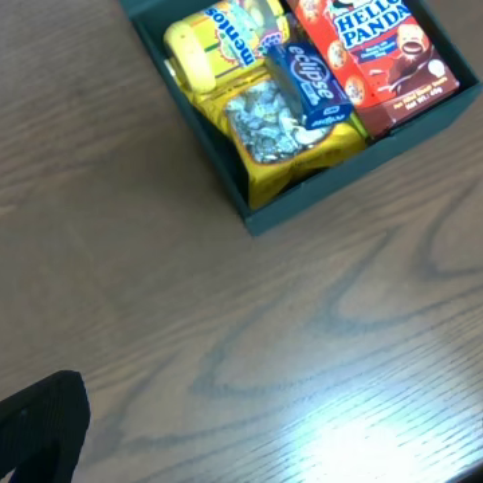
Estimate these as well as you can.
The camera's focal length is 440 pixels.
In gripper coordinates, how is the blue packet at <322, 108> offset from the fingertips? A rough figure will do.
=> 0.03 meters right, 0.02 meters up, 0.26 meters forward
